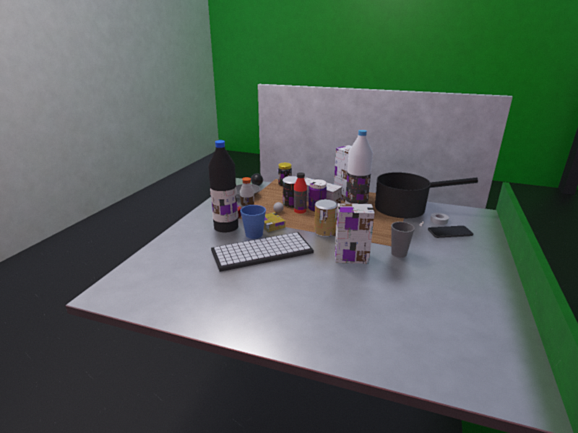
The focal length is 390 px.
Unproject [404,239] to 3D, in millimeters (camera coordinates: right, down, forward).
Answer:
(348, 71, 1175)

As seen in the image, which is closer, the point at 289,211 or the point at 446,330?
the point at 446,330

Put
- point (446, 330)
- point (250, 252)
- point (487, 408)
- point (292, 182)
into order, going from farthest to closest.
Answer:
1. point (292, 182)
2. point (250, 252)
3. point (446, 330)
4. point (487, 408)

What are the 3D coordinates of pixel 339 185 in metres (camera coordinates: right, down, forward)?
(0.209, -0.126, 1.600)

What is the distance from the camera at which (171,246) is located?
126.9 cm

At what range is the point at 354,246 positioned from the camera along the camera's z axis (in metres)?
1.154

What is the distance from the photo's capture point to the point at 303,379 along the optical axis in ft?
5.829

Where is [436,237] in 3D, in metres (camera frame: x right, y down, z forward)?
(0.501, 0.070, 1.324)

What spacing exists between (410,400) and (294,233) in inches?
26.42

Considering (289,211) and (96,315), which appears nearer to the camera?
(96,315)

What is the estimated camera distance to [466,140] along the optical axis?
1.768 meters

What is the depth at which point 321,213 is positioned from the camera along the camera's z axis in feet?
4.234

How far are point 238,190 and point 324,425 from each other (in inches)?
40.34

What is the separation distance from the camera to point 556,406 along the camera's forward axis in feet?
2.405

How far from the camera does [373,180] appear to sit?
198.5cm

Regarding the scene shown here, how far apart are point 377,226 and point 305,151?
0.773m

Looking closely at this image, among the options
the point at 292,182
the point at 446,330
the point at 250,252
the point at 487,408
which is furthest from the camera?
the point at 292,182

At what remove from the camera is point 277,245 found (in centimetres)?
124.3

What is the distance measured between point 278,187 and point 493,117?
98.8 centimetres

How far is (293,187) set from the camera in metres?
1.501

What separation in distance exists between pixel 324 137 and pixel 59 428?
5.627 feet

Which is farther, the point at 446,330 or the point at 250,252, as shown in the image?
the point at 250,252

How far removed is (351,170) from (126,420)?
1.353 metres
